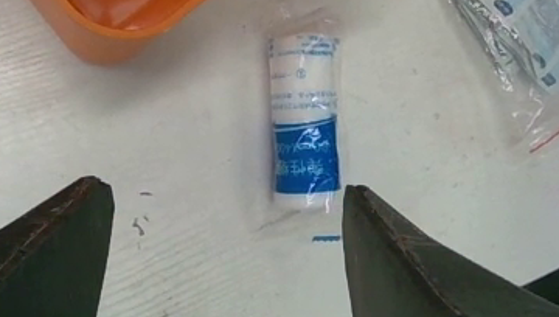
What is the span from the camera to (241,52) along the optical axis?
13.07 inches

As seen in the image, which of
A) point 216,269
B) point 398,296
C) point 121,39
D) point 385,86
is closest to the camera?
point 398,296

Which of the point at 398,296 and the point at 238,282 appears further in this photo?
the point at 238,282

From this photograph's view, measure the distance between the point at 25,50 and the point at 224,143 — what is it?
0.10m

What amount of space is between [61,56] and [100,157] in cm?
5.0

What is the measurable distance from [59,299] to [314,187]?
0.702 ft

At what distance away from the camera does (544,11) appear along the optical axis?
363 mm

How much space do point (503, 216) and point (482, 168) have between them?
0.100 ft

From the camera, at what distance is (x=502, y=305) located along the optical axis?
8.3 cm

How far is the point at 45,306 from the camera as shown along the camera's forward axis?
0.339ft

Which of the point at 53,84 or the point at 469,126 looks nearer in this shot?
the point at 53,84

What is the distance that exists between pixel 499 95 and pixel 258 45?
0.14 metres

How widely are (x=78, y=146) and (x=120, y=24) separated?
0.06 m

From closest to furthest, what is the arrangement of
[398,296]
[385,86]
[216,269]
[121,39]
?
[398,296]
[121,39]
[216,269]
[385,86]

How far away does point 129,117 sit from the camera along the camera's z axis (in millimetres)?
316

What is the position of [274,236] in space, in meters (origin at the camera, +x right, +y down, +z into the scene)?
(-0.003, 0.039, 0.340)

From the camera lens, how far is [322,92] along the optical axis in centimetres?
31.7

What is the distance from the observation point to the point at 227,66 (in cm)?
33.0

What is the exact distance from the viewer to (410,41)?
36.1 centimetres

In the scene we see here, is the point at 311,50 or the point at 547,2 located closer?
the point at 311,50

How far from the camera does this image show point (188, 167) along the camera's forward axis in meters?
0.33

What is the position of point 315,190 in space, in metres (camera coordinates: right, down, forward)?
(0.017, 0.014, 0.318)

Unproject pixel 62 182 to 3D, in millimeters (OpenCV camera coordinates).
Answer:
(-100, 11, 307)
